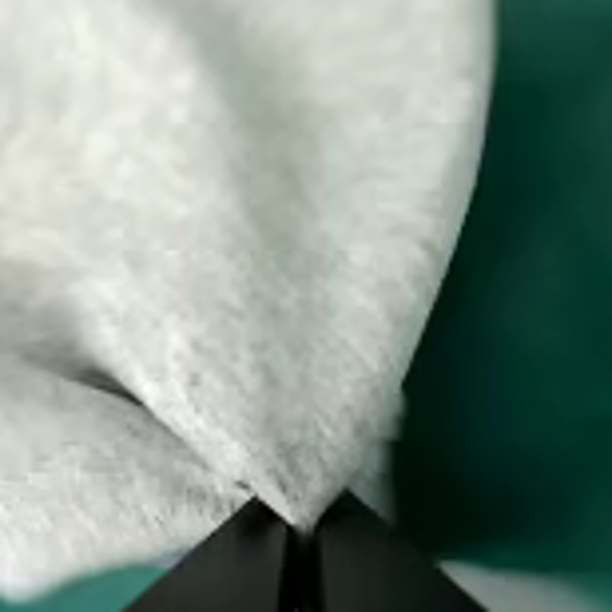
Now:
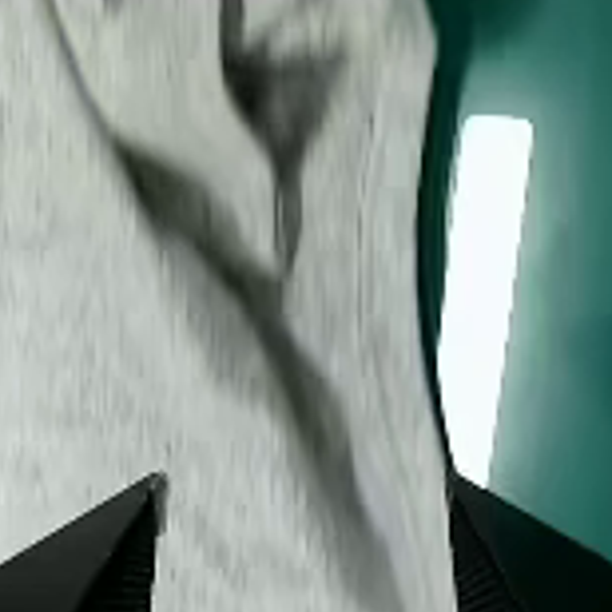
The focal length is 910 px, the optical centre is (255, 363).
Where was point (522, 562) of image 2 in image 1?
on the gripper
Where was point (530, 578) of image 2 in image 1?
on the gripper
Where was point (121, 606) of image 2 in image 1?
on the gripper
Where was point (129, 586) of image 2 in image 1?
on the gripper
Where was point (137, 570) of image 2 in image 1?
on the gripper
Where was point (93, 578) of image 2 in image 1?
on the gripper
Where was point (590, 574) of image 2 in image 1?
on the gripper
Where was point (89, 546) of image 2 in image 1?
on the gripper
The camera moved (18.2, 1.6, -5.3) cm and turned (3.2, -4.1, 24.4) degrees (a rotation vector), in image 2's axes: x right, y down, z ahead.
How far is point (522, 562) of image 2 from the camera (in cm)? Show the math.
In image 1: it moves with the camera, so can't triangulate
Depth ~ 13.6 cm
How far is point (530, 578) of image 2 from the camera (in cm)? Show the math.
In image 1: it moves with the camera, so can't triangulate
Depth ~ 13.2 cm
